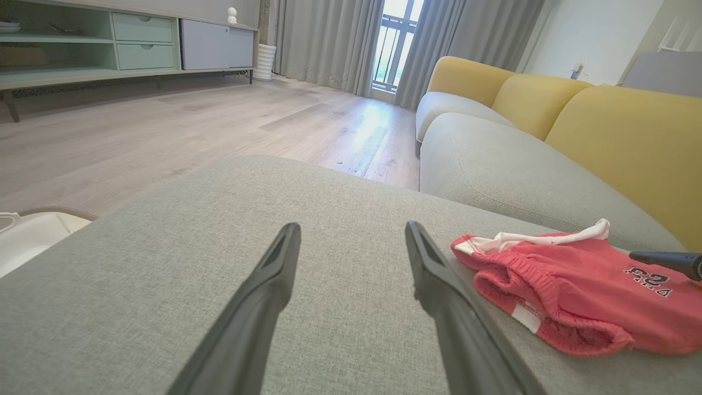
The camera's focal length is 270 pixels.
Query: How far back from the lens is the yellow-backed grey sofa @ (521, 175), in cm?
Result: 64.8
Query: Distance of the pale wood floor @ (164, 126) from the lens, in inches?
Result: 52.7
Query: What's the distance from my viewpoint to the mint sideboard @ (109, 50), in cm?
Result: 134.4
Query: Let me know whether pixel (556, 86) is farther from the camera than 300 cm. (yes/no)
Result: No
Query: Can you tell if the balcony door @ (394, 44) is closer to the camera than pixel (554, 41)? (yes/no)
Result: No
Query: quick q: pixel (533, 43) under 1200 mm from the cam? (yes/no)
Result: No
